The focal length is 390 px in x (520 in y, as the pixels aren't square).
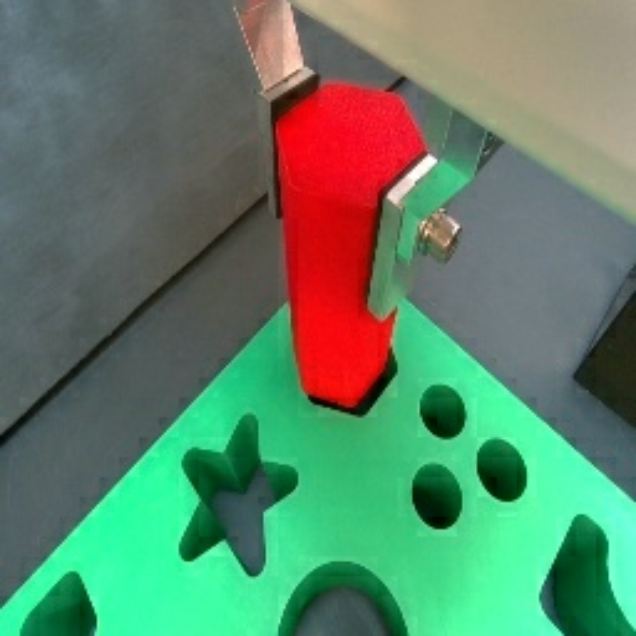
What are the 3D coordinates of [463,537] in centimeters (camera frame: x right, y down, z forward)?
(6.4, 6.8, 16.2)

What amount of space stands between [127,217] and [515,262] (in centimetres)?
28.6

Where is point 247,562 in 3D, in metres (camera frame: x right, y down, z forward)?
(-0.034, 0.097, 0.207)

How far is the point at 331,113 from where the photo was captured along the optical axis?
0.425ft

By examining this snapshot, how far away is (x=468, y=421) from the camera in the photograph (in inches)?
7.27

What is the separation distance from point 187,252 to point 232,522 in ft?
0.52

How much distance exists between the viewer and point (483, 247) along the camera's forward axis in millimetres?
297

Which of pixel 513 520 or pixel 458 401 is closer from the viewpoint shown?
pixel 513 520

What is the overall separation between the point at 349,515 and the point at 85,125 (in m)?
0.26

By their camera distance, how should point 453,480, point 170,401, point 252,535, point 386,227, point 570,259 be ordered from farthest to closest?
1. point 570,259
2. point 170,401
3. point 252,535
4. point 453,480
5. point 386,227

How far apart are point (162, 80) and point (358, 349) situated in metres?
0.23

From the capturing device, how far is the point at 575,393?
0.785 feet

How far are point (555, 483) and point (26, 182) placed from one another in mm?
326

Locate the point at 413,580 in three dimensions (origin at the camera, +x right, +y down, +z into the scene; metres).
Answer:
(0.042, 0.079, 0.157)

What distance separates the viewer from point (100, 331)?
273 mm

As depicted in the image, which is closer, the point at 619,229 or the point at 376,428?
the point at 376,428

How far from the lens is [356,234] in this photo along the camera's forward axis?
0.384 feet

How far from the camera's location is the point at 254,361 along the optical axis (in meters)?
0.21

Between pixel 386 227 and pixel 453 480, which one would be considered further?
pixel 453 480

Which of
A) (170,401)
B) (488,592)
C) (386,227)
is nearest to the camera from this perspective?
(386,227)

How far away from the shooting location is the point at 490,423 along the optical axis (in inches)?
7.21

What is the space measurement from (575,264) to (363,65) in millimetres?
247

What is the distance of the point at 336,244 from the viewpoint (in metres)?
0.12
